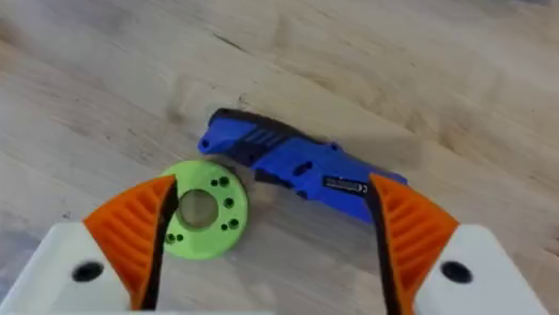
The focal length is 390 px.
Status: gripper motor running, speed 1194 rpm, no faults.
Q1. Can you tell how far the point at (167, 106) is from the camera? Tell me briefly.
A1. Close to 356 millimeters.

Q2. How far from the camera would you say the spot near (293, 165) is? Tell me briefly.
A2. Roughly 326 millimeters.

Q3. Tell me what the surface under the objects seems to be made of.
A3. Light-coloured wood.

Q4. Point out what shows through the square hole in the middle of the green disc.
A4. The hole is round, not square; the surface beneath shows through.

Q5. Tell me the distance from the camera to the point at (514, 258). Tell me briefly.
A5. Roughly 386 millimeters from the viewpoint.

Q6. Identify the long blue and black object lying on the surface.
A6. It is a blue and black hand tool that looks like a utility knife.

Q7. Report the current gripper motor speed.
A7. The gripper motor speed is 1194 rpm.

